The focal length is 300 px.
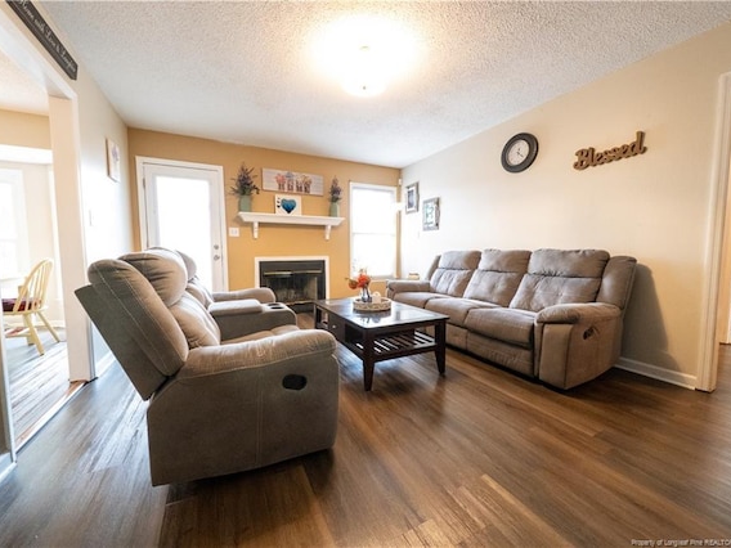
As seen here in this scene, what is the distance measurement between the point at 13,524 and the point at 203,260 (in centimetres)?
324

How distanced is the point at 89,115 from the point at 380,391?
3.13 meters

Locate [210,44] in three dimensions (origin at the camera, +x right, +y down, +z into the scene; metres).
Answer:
(-1.09, -1.61, 2.07)

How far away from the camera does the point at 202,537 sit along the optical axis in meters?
1.00

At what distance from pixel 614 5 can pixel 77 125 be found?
3578mm

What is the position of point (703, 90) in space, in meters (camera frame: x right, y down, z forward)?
(2.28, -1.24, 2.09)

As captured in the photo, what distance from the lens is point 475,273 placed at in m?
3.45

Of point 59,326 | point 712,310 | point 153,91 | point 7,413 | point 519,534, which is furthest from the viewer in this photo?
point 59,326

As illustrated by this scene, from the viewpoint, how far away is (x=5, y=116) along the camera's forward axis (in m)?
2.96

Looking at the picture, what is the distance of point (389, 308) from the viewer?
2.60 m

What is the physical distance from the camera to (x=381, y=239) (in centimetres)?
529

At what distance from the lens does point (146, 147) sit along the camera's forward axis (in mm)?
3566

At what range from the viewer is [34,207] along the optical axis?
11.9ft

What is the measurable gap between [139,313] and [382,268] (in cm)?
447

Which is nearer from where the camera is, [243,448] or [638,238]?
[243,448]

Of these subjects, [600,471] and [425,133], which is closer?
[600,471]

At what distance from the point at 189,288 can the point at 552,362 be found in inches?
97.6

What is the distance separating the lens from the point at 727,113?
2.00m

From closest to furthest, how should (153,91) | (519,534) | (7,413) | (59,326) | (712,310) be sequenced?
1. (519,534)
2. (7,413)
3. (712,310)
4. (153,91)
5. (59,326)

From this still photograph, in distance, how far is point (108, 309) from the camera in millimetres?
1011

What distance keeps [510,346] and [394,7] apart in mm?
2404

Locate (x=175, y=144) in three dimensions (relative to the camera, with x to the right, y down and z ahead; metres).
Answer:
(-2.40, -1.63, 3.71)
